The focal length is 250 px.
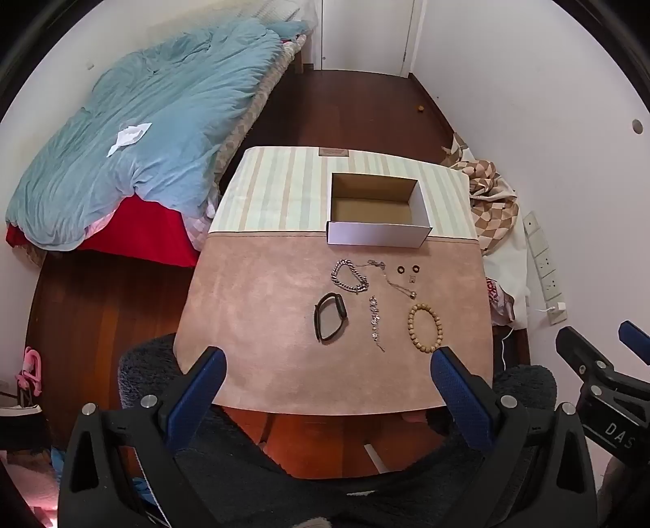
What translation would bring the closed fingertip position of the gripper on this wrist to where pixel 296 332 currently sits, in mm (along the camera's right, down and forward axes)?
(-47, 56, 258)

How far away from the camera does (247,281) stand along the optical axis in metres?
0.422

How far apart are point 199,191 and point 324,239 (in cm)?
30.6

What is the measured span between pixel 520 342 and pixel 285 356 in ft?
3.062

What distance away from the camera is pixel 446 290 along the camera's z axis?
0.424 meters

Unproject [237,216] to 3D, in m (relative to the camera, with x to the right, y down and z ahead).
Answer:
(-0.184, -0.122, 0.482)

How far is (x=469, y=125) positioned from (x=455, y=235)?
1.149 m

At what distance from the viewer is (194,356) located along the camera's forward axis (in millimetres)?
362

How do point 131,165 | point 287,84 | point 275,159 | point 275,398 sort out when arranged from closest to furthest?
1. point 275,398
2. point 131,165
3. point 275,159
4. point 287,84

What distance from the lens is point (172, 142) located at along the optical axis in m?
0.409

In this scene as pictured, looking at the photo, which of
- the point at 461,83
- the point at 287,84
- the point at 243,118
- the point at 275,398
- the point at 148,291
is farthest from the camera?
the point at 287,84

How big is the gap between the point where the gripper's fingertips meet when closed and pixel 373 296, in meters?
0.294

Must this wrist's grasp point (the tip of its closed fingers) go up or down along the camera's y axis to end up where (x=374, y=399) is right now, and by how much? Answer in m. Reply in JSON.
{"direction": "down", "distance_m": 0.157}

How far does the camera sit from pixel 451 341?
384 millimetres

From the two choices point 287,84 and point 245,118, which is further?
point 287,84

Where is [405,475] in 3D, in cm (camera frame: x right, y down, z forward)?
(12.6, 31.8, 28.5)

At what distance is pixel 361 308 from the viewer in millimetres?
407

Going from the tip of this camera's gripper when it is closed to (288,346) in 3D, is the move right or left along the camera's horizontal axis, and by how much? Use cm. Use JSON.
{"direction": "left", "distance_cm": 5.9}

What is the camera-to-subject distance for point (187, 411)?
0.069 meters

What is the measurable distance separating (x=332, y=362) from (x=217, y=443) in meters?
0.214

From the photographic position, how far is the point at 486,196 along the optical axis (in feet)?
2.600

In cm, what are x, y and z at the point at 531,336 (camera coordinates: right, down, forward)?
(79.5, 23.7, 69.9)

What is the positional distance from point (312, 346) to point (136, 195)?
0.538 metres

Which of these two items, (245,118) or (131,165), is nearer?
(131,165)

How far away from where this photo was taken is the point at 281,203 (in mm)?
498

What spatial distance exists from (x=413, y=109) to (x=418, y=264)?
1713 millimetres
